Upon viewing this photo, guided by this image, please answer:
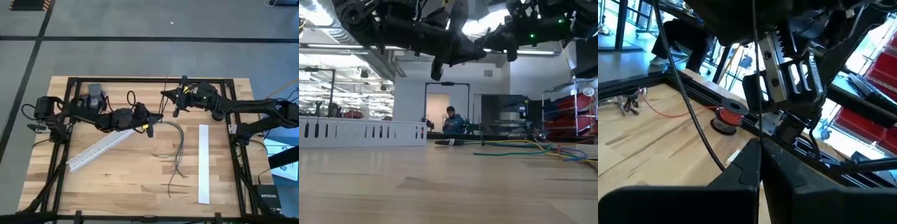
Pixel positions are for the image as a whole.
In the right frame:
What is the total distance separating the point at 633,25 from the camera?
3.46 metres

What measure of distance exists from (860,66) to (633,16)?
3638mm

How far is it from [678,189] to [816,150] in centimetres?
50.1

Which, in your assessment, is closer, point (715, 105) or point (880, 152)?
point (715, 105)

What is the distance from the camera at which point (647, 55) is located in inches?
115.76

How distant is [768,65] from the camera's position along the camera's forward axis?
16.4 cm

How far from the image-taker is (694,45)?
7.382 ft

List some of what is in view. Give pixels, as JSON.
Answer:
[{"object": "cable strand", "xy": [692, 114]}]

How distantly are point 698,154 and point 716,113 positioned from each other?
123 millimetres

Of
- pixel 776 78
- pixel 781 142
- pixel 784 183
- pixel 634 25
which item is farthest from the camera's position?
pixel 634 25

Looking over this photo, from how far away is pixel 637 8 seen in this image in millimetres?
3346

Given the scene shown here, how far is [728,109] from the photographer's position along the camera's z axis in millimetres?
446

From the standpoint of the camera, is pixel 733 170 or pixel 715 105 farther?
pixel 715 105

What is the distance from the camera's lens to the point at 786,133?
49.3cm

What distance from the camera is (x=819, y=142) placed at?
604 millimetres

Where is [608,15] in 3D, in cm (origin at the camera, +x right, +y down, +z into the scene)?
(-229.2, -159.6, 317.4)

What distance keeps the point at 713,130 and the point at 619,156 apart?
20.6 cm

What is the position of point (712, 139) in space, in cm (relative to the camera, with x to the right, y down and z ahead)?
(-7.5, 6.0, 43.2)
